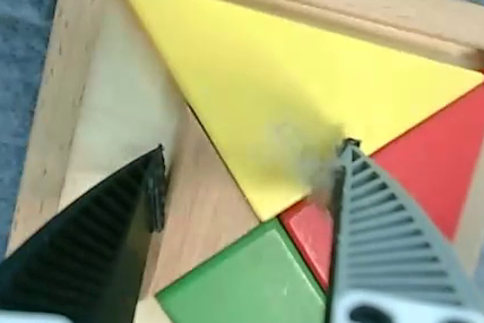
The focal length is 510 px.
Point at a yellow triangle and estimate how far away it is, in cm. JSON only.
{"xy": [276, 87], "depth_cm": 12.0}
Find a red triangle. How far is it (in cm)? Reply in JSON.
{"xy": [432, 159], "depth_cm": 12.9}
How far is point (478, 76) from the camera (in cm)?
12.8
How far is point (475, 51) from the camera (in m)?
0.130
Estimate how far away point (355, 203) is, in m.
0.101
